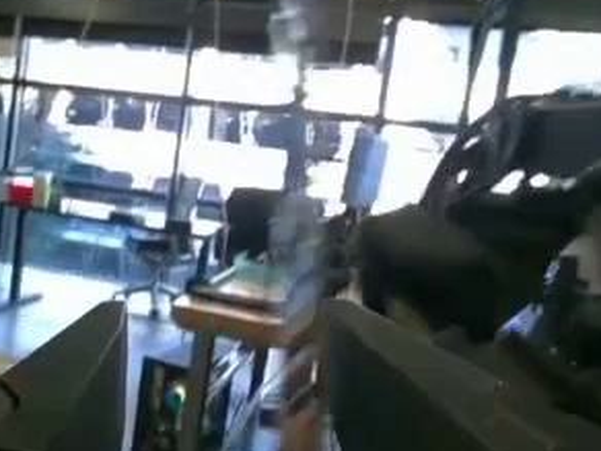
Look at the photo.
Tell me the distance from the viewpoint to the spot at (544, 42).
4.24 metres.
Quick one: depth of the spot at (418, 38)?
4.27 metres.
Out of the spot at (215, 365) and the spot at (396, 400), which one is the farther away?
The spot at (215, 365).
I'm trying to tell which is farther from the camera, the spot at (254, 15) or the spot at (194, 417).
The spot at (254, 15).
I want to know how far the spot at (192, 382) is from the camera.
1.87 metres.
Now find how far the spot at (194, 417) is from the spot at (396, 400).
1.89 metres.
